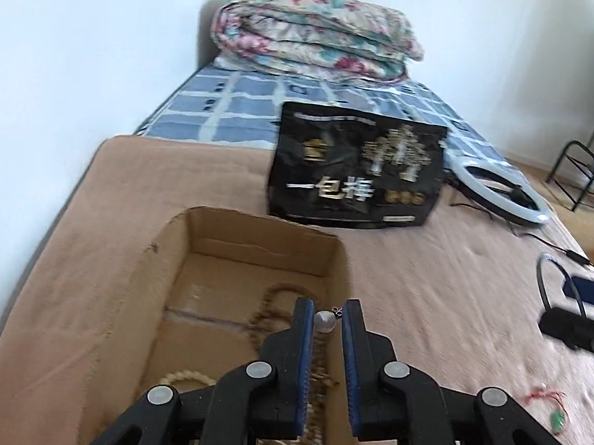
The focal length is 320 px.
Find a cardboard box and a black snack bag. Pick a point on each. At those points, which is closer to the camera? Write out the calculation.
Cardboard box: pixel (215, 261), depth ≈ 32.2 cm
Black snack bag: pixel (344, 168), depth ≈ 39.0 cm
Comparison: 32.2 < 39.0
Answer: cardboard box
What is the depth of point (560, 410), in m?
0.253
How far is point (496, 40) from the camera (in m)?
1.372
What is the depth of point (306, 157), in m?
0.369
